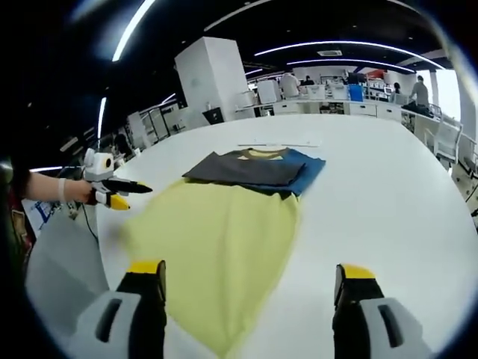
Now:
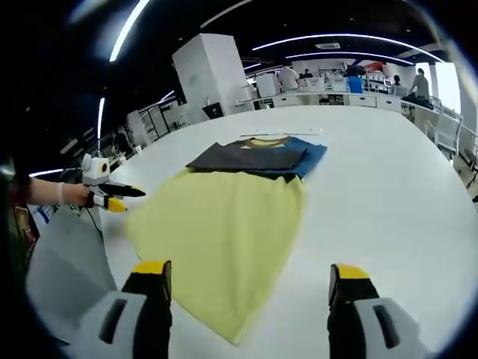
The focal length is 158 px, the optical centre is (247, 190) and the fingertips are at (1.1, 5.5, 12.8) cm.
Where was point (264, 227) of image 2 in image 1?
[257, 246]
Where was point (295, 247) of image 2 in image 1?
[287, 268]
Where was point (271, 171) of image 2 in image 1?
[267, 187]
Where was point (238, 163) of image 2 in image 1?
[234, 176]
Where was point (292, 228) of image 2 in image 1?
[286, 248]
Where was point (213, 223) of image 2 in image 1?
[207, 238]
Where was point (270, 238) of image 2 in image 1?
[263, 258]
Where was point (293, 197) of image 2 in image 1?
[289, 216]
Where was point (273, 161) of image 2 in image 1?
[270, 176]
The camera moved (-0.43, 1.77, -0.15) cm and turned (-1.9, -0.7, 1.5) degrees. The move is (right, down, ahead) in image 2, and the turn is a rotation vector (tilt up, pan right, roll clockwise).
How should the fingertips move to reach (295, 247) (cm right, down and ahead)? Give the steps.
In image 1: (287, 268)
Lens distortion: too large to triangulate
Estimated depth: about 15.8 cm
Right of the camera: about 5.2 cm
Down from the camera: about 6.3 cm
Offset = (right, down, depth) - fingertips = (5.2, 6.3, 15.8) - (1.1, 5.5, 12.8) = (4.1, 0.8, 3.0) cm
Is that point where the fingertips would close? no
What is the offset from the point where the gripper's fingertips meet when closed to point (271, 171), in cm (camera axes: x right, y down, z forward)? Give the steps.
In image 1: (267, 187)
Lens distortion: small
With the camera's turn undone = (267, 187) rotated by (1.9, 0.7, -1.5) degrees = (269, 181)
Disparity in y = 181 - 171 = 10 px
Pixels from centre = 181 - 190 = -9 px
Depth = (focal length * move down - pixels from centre * move ahead) / disparity = (158 * 1.77 - (-9) * (-0.15)) / 10 = (279.66 - 1.35) / 10 = 278.31 / 10 = 27.8 cm
Right of the camera = (x - centre x) * depth / focal length = (271 - 247) * 27.8 / 158 = 4.2 cm
Down from the camera = (y - centre y) * depth / focal length = (171 - 190) * 27.8 / 158 = -3.3 cm
Offset = (right, down, depth) - fingertips = (4.2, -3.3, 27.8) - (1.1, 5.5, 12.8) = (3.1, -8.8, 15.0) cm
Is that point where the fingertips would close? no
